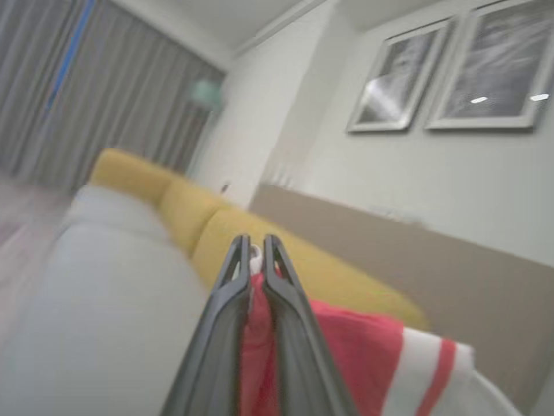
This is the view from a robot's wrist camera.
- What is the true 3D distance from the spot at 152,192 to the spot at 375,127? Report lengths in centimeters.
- Around 189.0 cm
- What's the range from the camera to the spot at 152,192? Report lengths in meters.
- Around 2.453 m
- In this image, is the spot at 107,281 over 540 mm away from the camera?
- Yep
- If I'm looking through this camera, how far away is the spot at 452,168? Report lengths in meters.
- Around 1.180 m
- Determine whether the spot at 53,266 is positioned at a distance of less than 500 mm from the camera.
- Nope
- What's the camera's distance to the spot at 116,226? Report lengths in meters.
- Around 1.324 m
